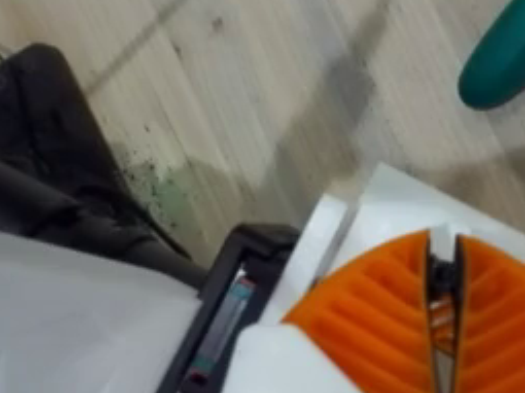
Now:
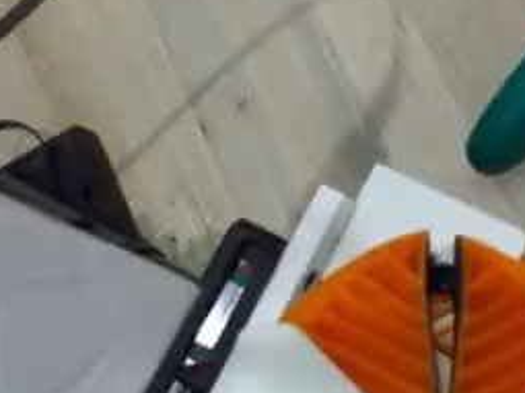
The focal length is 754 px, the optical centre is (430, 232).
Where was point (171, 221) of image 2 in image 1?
[148, 148]
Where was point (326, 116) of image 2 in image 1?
[309, 40]
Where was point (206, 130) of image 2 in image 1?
[180, 51]
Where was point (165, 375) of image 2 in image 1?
[168, 387]
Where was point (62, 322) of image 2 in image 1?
[66, 359]
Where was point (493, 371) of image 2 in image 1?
on the gripper
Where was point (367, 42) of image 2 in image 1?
out of view
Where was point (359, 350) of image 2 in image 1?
on the gripper
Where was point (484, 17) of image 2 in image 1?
out of view
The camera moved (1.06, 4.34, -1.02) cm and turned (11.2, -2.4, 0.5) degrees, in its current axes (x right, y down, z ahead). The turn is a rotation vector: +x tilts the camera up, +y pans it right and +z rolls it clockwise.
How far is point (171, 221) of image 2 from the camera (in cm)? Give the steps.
In image 1: (148, 148)
Lens distortion: small
Corrected for the turn = (148, 148) rotated by (-11.2, 2.4, -0.5) degrees = (184, 298)
Disparity in y = 298 - 221 = 77 px
Pixels from centre = 298 - 232 = 66 px
Depth = (focal length * move down - pixels from centre * move ahead) / disparity = (754 * 4.34 - 66 * (-1.02)) / 77 = (3272.36 - (-67.32)) / 77 = 3339.68 / 77 = 43.4 cm
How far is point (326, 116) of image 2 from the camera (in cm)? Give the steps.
In image 1: (309, 40)
Lens distortion: small
Corrected for the turn = (309, 40) rotated by (-11.2, 2.4, -0.5) degrees = (343, 193)
Disparity in y = 193 - 116 = 77 px
Pixels from centre = 193 - 232 = -39 px
Depth = (focal length * move down - pixels from centre * move ahead) / disparity = (754 * 4.34 - (-39) * (-1.02)) / 77 = (3272.36 - 39.78) / 77 = 3232.58 / 77 = 42.0 cm
